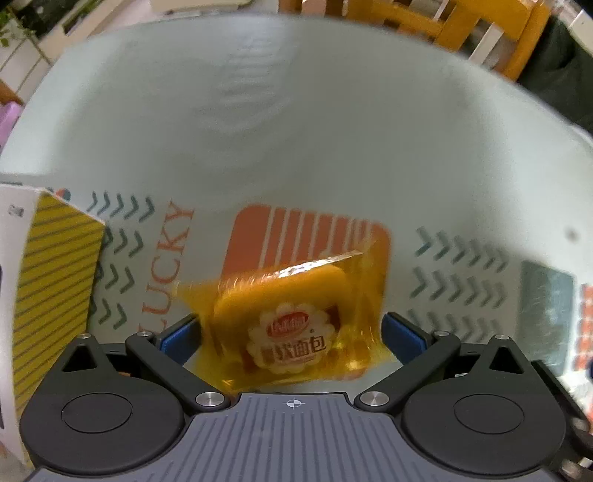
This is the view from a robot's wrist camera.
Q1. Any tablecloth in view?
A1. yes

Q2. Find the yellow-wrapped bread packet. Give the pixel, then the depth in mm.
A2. (292, 318), 122 mm

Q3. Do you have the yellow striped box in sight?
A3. yes

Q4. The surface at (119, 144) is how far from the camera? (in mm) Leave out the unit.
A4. 185

